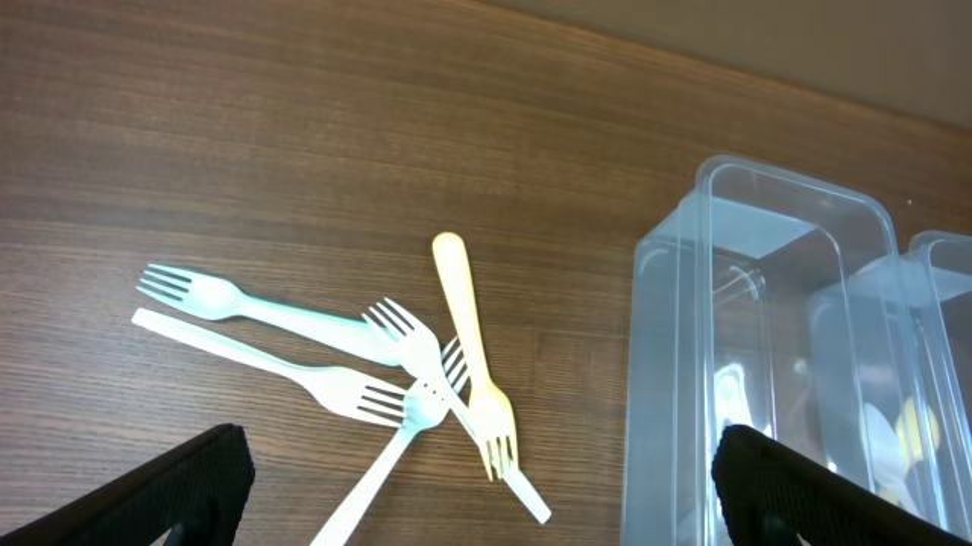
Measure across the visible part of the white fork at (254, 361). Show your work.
Real size ≈ 16.3 cm
Endpoints: (133, 321), (401, 410)
Size in pixels = √((401 − 133)² + (410 − 321)²) = 282 px
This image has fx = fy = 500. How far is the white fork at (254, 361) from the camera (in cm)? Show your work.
Distance = focal length × real size ÷ size in pixels = 500 × 16.3 ÷ 282 = 28.9 cm
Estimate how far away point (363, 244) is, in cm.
32.8
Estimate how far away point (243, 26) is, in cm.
36.6
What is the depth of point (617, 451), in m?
0.318
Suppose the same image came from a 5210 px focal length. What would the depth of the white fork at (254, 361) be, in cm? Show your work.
Distance = focal length × real size ÷ size in pixels = 5210 × 16.3 ÷ 282 = 301.1 cm
